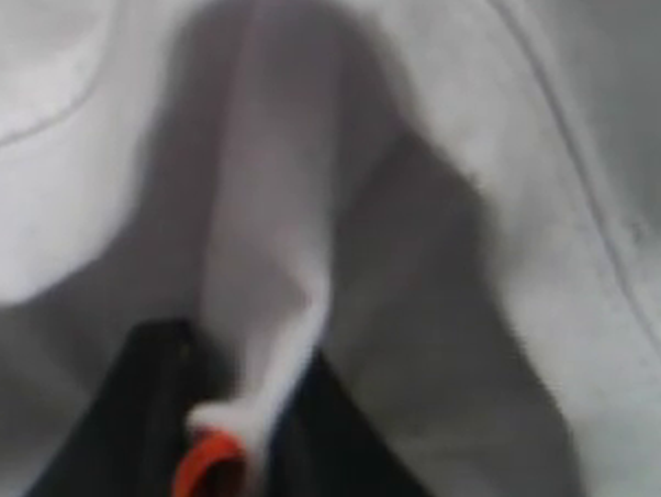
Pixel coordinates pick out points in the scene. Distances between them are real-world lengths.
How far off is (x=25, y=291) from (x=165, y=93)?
1.01 inches

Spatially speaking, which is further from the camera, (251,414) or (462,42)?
(462,42)

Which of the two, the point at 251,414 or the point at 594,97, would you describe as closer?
the point at 251,414

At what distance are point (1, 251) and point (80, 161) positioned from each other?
1.3cm

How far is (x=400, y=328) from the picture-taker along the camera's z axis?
0.414 feet

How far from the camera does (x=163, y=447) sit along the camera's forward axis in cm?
9.1

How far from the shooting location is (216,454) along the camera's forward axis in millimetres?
95

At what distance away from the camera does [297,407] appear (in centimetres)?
9.8

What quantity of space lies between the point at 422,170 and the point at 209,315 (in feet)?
0.095

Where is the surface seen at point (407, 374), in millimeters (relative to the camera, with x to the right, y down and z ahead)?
(9, 14, 128)

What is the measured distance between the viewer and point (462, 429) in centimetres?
13.1

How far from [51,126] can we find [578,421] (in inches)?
2.71

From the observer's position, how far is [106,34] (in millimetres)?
116

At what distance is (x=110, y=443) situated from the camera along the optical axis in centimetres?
9.1

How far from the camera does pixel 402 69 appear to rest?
0.383 feet

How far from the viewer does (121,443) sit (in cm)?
9.1

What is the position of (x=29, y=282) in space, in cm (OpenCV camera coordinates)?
(-3.2, 0.4, 11.3)

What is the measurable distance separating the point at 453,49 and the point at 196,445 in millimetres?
53

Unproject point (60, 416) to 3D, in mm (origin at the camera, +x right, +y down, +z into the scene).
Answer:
(-30, 19, 120)
